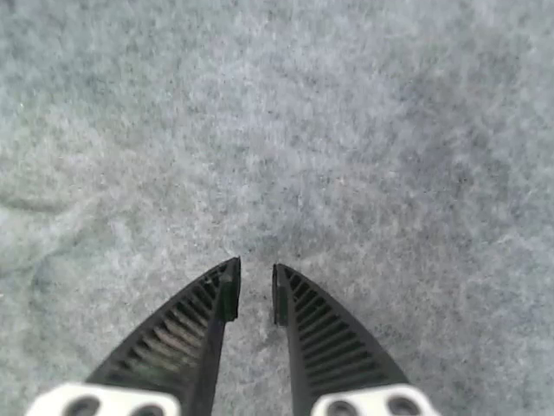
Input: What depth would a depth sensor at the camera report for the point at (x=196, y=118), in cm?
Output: 16.1 centimeters.
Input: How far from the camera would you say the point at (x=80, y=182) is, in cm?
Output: 15.6 centimeters.
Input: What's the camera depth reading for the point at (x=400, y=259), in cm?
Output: 15.3 centimeters.
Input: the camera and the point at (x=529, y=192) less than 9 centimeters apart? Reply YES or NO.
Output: NO.
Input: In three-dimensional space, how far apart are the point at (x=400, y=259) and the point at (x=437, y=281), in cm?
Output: 1.6 centimeters.
